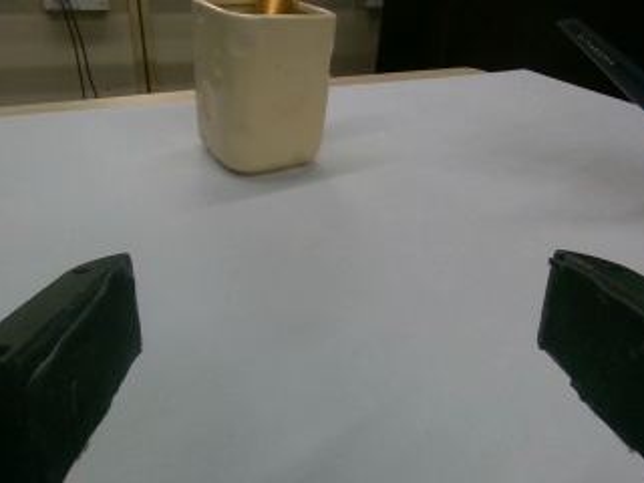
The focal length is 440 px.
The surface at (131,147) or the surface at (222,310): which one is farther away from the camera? surface at (131,147)
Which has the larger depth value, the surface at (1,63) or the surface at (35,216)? surface at (1,63)
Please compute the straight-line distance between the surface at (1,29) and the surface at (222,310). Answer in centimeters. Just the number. 133.8
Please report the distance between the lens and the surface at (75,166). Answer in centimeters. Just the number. 30.5
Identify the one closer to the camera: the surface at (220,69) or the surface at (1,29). surface at (220,69)
